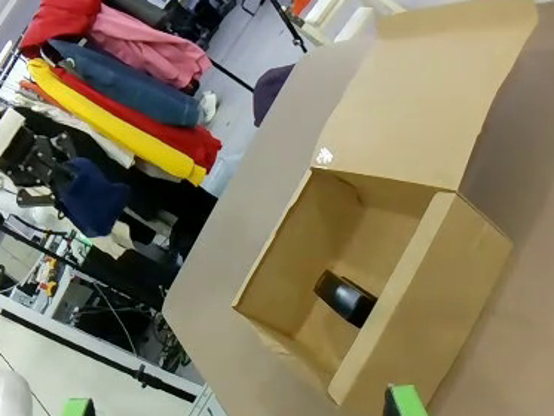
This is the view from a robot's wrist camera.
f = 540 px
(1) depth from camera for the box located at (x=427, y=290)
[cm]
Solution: 38.7 centimetres.
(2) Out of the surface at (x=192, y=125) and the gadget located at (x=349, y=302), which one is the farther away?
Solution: The surface at (x=192, y=125).
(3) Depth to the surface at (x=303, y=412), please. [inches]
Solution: 20.8 inches.
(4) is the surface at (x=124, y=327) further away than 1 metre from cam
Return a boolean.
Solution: True
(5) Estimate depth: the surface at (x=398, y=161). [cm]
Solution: 46.5 centimetres.
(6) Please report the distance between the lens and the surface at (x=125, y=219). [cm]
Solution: 195.6 centimetres.
